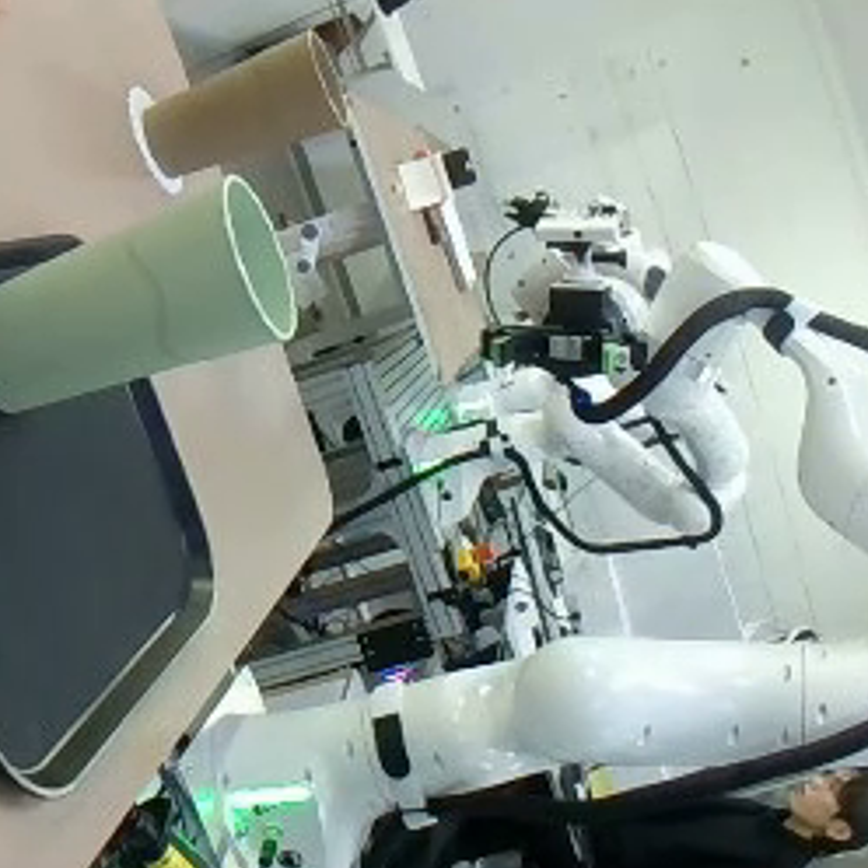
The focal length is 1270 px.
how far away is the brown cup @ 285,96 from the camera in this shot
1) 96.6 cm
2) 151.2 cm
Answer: 1) 96.6 cm
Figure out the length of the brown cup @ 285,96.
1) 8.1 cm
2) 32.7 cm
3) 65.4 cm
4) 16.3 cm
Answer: 4) 16.3 cm
